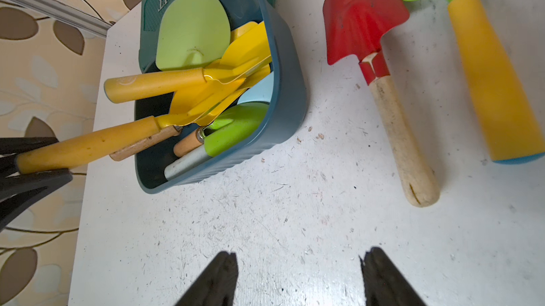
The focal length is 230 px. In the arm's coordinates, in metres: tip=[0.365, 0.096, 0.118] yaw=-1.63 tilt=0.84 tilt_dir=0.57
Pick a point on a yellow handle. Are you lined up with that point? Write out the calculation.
Yellow handle: pixel (492, 77)
Going straight down, the gripper lands at: (369, 223)
Offset right in the image ≈ 0.084 m
Offset up in the image ≈ 0.089 m
Image right, in the arm's axes = (cos(yaw), sin(yaw)) = (cos(-1.63), sin(-1.63)) = (-0.059, -0.998)
Image up, in the arm's axes = (-sin(yaw), cos(yaw)) = (0.998, -0.059)
Move = offset right × image right + offset up × image up = 0.084 × (-0.059, -0.998) + 0.089 × (0.998, -0.059) = (0.084, -0.089) m
Goal = tip + move = (0.365, 0.096) + (0.084, -0.089) = (0.449, 0.007) m
Length of the move = √(0.084² + (-0.089)²) = 0.122 m
Lined up (within 0.02 m)? 0.122 ≥ 0.02, so no
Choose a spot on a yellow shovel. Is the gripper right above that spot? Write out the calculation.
Yellow shovel: pixel (87, 148)
Going straight down, the gripper lands at: (369, 223)
Offset right in the image ≈ -0.206 m
Offset up in the image ≈ 0.056 m
Image right, in the arm's axes = (cos(yaw), sin(yaw)) = (cos(-1.63), sin(-1.63)) = (-0.059, -0.998)
Image up, in the arm's axes = (-sin(yaw), cos(yaw)) = (0.998, -0.059)
Move = offset right × image right + offset up × image up = -0.206 × (-0.059, -0.998) + 0.056 × (0.998, -0.059) = (0.068, 0.202) m
Goal = tip + move = (0.365, 0.096) + (0.068, 0.202) = (0.433, 0.298) m
Length of the move = √(0.068² + 0.202²) = 0.213 m
Lined up (within 0.02 m)? 0.213 ≥ 0.02, so no
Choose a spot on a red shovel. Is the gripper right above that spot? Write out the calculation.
Red shovel: pixel (361, 13)
Going straight down, the gripper lands at: (369, 223)
Offset right in the image ≈ 0.010 m, after correcting for the viewing angle (in raw pixels, the point is left of the landing spot)
Offset up in the image ≈ 0.157 m
Image right, in the arm's axes = (cos(yaw), sin(yaw)) = (cos(-1.63), sin(-1.63)) = (-0.059, -0.998)
Image up, in the arm's axes = (-sin(yaw), cos(yaw)) = (0.998, -0.059)
Move = offset right × image right + offset up × image up = 0.010 × (-0.059, -0.998) + 0.157 × (0.998, -0.059) = (0.156, -0.019) m
Goal = tip + move = (0.365, 0.096) + (0.156, -0.019) = (0.521, 0.077) m
Length of the move = √(0.156² + (-0.019)²) = 0.157 m
Lined up (within 0.02 m)? 0.157 ≥ 0.02, so no
